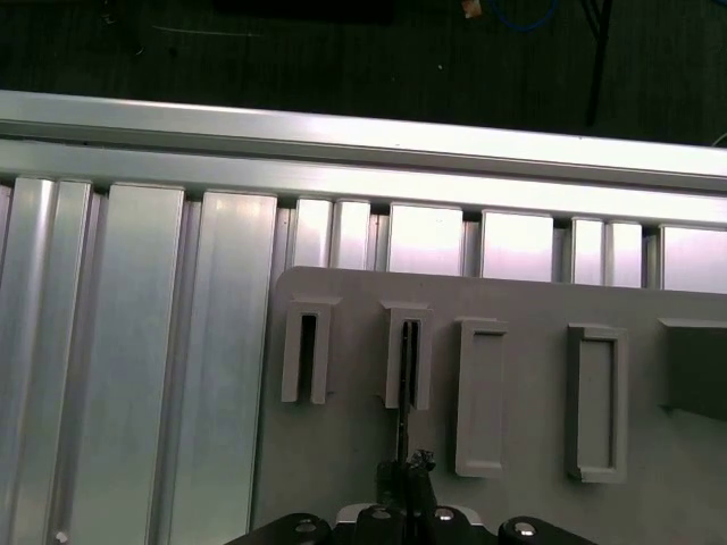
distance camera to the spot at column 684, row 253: 19.6 cm.
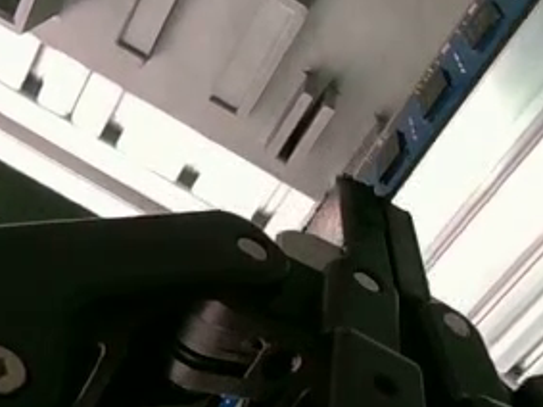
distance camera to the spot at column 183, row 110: 34.2 cm.
